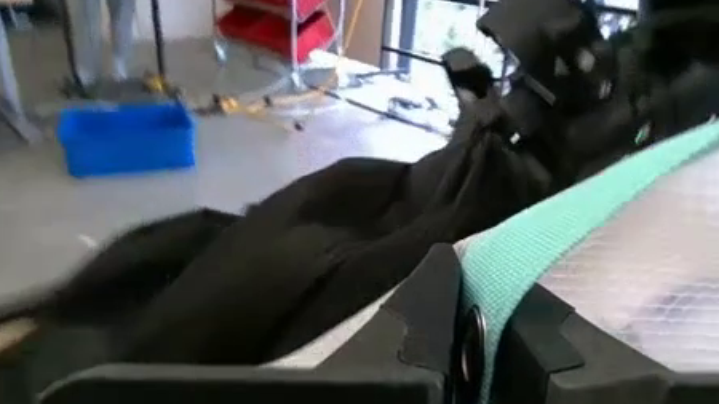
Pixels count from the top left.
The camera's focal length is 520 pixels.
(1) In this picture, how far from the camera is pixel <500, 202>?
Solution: 0.256 metres.
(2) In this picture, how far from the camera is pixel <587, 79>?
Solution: 0.229 metres.
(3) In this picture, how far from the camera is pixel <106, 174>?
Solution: 2.601 metres.
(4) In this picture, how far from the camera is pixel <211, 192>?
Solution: 2.499 metres.
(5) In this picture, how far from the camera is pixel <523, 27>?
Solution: 0.235 metres.
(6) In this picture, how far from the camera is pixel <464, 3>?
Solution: 3.460 metres.
